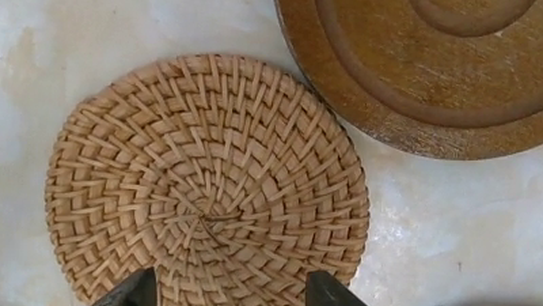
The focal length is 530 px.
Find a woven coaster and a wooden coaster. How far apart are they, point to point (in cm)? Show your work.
Woven coaster: at (207, 169), depth ≈ 16.0 cm
Wooden coaster: at (466, 12), depth ≈ 14.5 cm
Gap in the image plane ≈ 8.4 cm
Depth gap = 16.0 - 14.5 = 1.5 cm
Straight-line distance = sqrt(gap in the image plane^2 + depth gap^2) = sqrt(8.4^2 + 1.5^2) = 8.5 cm
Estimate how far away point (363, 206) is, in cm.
16.0
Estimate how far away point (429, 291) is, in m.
0.17
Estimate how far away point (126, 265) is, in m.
0.17
